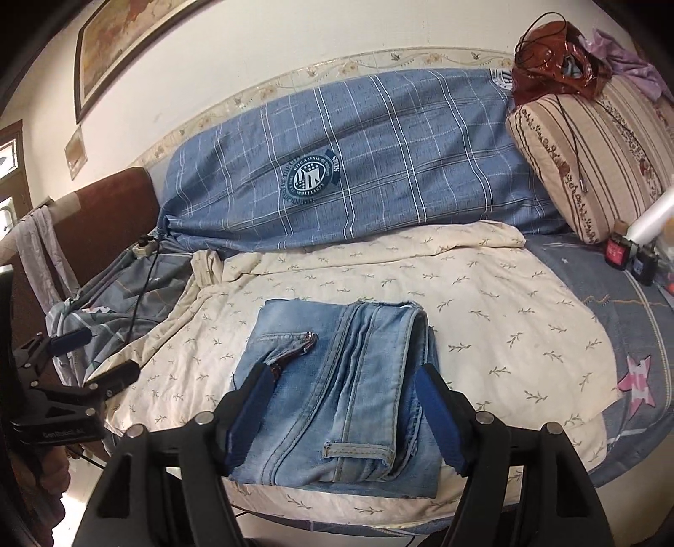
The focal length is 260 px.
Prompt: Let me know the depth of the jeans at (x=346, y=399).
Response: It's roughly 0.209 m from the lens.

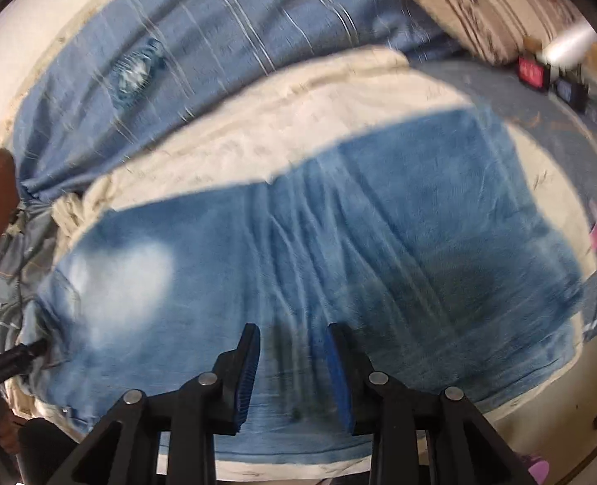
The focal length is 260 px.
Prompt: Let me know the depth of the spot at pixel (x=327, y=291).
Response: It's roughly 0.132 m from the lens.

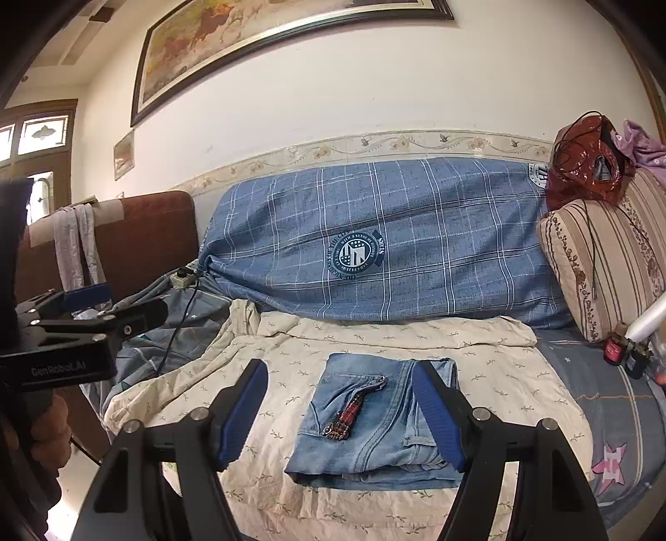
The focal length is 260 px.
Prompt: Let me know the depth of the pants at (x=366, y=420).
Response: It's roughly 0.281 m from the lens.

